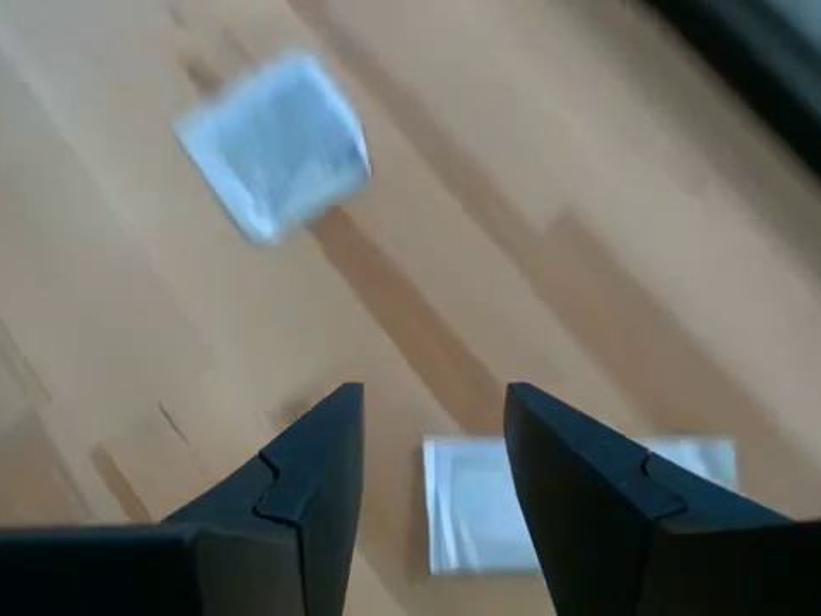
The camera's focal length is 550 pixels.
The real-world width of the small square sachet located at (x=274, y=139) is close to 5.3 centimetres.
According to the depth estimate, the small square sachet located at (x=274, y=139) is 18.0 centimetres from the camera.
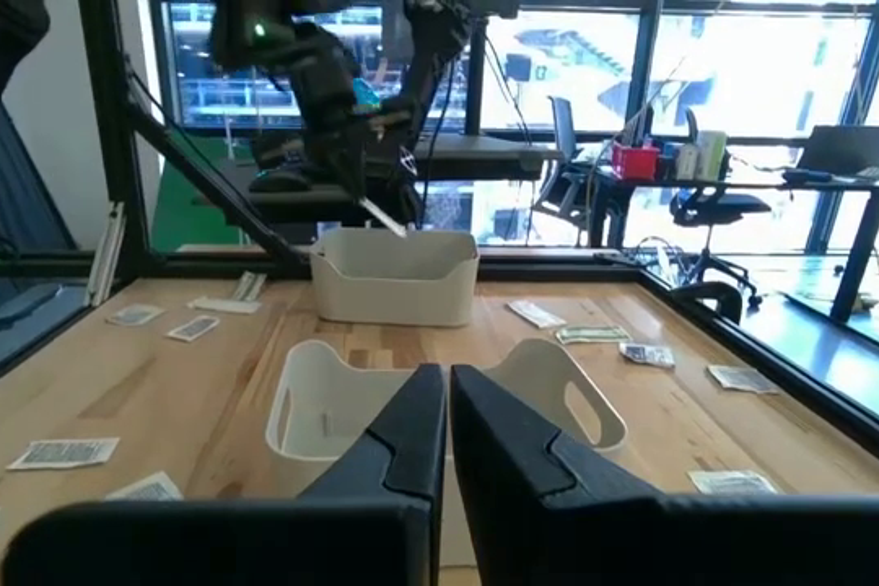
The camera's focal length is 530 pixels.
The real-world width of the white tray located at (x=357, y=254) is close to 18.2 centimetres.
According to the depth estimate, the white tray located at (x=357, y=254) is 71.0 centimetres from the camera.
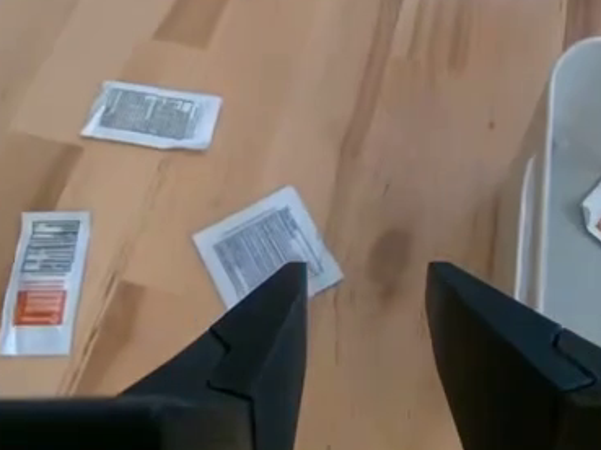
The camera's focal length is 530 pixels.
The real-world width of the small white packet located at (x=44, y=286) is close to 3.3 centimetres.
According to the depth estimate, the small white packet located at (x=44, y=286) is 22.7 centimetres from the camera.
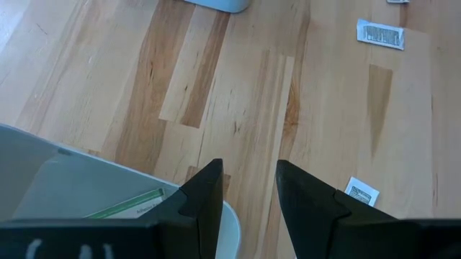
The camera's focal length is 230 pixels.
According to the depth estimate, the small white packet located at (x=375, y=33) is 30.1 centimetres from the camera.
